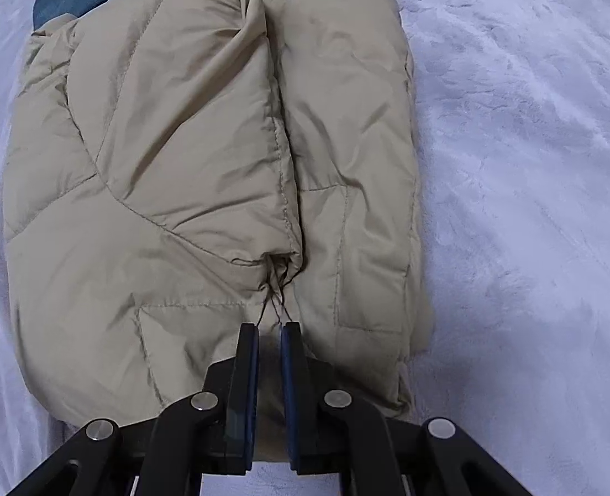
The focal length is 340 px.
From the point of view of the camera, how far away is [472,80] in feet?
0.649

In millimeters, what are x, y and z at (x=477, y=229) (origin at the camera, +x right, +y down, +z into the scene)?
(104, -11, 185)

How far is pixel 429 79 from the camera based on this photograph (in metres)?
0.205

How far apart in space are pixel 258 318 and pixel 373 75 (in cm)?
11.1

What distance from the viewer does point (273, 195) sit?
13.1cm

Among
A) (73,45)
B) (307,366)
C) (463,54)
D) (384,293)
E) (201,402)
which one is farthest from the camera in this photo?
(463,54)

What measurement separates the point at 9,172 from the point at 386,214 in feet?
0.765

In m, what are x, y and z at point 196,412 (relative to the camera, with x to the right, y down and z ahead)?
(-0.025, 0.039, 0.071)

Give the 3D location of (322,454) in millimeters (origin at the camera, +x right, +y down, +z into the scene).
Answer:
(5, 45, 65)

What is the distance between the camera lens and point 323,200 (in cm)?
13.3

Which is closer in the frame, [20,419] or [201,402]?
[201,402]

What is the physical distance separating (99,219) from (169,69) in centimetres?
7.9

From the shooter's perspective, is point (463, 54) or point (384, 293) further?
point (463, 54)

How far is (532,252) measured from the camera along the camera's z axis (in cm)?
17.3

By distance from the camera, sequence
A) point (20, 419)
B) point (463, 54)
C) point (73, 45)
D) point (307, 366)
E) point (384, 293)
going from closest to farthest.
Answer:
point (307, 366) < point (384, 293) < point (73, 45) < point (463, 54) < point (20, 419)

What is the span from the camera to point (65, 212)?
140 mm

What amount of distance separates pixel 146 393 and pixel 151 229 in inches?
2.71

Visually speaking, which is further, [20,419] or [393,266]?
[20,419]

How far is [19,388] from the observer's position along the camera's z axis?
258mm

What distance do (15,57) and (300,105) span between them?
650mm

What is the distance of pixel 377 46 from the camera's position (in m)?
0.132

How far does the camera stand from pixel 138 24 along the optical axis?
148mm

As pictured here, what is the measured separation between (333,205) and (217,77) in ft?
0.258
